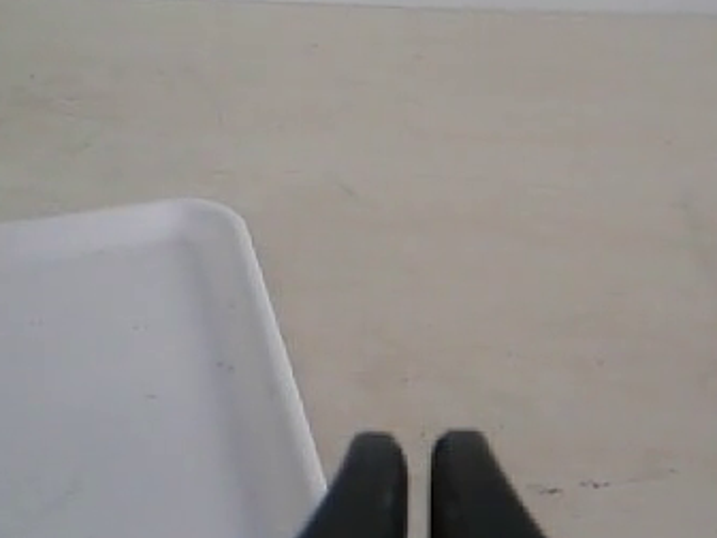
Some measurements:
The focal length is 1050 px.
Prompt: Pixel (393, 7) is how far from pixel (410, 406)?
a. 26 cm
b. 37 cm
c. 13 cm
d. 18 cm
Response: b. 37 cm

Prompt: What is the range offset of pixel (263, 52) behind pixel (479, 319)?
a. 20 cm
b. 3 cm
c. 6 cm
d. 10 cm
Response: a. 20 cm

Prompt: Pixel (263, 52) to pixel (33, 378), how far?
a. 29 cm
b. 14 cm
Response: a. 29 cm

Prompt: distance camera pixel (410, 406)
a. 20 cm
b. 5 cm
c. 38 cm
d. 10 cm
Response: c. 38 cm

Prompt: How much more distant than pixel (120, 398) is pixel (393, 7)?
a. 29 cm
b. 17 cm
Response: a. 29 cm

